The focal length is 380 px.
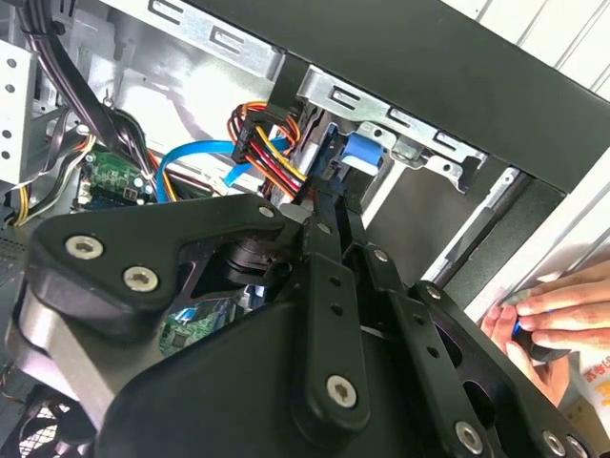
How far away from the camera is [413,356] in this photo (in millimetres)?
80

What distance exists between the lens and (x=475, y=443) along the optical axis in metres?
0.064

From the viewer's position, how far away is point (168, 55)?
28.8 cm

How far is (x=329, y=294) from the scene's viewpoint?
0.280 feet

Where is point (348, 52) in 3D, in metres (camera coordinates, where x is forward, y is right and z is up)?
(0.132, 0.016, 0.061)

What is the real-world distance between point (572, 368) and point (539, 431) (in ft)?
2.242

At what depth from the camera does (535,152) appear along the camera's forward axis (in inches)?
5.87

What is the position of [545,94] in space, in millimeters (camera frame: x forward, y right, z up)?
(139, 90, 49)

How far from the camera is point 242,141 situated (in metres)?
0.169

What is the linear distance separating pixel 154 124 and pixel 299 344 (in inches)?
11.57

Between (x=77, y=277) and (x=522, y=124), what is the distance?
6.08 inches

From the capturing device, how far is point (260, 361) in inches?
2.74

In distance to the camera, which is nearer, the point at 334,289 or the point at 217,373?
the point at 217,373

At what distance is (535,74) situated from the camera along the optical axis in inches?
5.32

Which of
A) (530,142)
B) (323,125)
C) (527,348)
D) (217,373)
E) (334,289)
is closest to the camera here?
(217,373)

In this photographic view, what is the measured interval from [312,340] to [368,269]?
0.050 m

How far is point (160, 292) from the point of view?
0.068 metres

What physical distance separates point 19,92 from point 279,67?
10.4 centimetres

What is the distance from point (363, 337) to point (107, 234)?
6.0cm

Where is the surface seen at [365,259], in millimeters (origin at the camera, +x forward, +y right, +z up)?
(122, 20, -10)

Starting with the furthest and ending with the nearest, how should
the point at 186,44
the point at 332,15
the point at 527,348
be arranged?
the point at 527,348, the point at 186,44, the point at 332,15

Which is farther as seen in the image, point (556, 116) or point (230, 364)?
point (556, 116)

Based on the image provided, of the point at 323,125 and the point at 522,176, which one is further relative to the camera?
the point at 323,125
